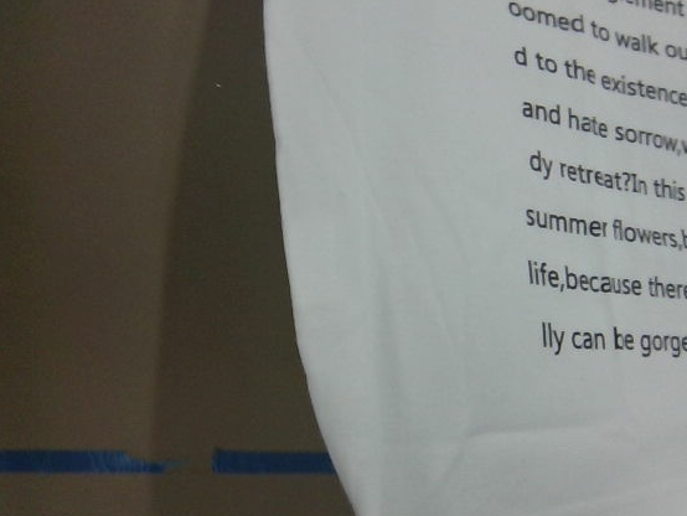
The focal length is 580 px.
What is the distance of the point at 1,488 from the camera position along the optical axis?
231 millimetres

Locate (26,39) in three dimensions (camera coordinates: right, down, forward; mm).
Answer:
(-132, -91, 235)

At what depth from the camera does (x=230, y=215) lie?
0.246m

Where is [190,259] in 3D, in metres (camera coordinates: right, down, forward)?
(-0.065, 0.001, 0.244)

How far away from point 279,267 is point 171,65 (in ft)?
0.320

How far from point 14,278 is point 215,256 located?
0.082m

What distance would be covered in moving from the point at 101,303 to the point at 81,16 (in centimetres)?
12.1

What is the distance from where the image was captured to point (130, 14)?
0.789 feet

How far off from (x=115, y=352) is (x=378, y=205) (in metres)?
0.125

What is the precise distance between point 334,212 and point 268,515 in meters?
0.134

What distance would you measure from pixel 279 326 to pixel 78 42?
147 millimetres

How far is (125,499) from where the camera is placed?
0.239m

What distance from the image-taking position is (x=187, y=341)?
0.244 meters

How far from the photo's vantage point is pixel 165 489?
24.2 centimetres

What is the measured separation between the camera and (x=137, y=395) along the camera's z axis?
24.1 cm

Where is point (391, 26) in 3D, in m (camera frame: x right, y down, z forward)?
(0.020, -0.096, 0.237)

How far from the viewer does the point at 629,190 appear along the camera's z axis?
255 millimetres

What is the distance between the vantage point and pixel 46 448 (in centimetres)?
23.5
